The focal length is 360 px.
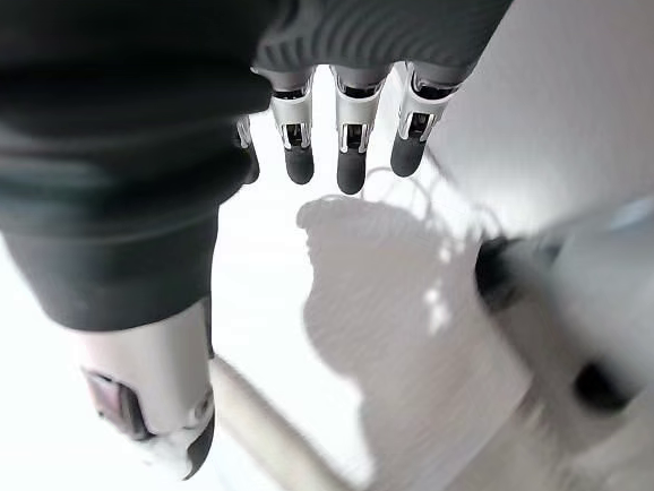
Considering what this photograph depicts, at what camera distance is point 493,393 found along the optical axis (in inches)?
16.46

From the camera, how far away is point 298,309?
0.388m

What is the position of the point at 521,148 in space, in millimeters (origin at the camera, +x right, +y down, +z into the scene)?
(275, -136, 541)

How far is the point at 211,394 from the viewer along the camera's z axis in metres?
0.080

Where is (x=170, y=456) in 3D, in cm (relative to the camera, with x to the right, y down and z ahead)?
(-3.5, 4.8, 7.6)

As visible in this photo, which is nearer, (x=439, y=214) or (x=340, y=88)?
(x=340, y=88)

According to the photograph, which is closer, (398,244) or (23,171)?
(23,171)

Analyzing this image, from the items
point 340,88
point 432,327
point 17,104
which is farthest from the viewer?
point 432,327

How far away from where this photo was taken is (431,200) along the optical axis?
472 millimetres

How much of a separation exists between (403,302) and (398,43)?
0.363 meters

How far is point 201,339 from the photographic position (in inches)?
2.83

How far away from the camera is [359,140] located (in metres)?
0.179

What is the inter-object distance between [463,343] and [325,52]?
41.5 centimetres

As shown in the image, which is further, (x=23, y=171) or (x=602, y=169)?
(x=602, y=169)

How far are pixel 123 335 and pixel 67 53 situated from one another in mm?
43

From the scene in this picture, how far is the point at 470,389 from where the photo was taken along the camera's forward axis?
420 millimetres

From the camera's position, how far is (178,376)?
0.225 feet

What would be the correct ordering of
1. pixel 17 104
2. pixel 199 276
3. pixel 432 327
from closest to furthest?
pixel 17 104 < pixel 199 276 < pixel 432 327

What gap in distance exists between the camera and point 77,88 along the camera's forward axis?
0.044 meters

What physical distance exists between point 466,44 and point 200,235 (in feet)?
0.249

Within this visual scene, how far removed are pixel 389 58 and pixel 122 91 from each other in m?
0.064

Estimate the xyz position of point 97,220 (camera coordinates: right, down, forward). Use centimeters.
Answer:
(-3.3, -0.4, 4.9)

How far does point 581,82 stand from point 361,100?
0.568 metres
